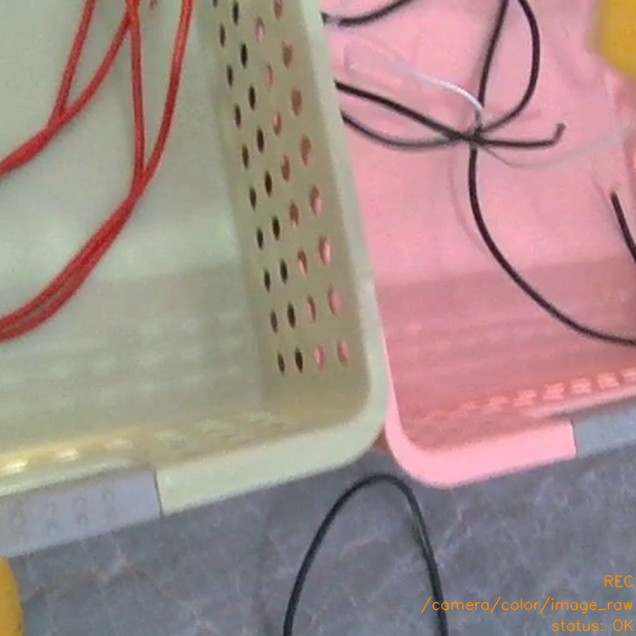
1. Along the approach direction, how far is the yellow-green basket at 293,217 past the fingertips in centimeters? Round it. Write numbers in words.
Fourteen centimetres.
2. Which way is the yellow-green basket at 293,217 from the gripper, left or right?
Left.
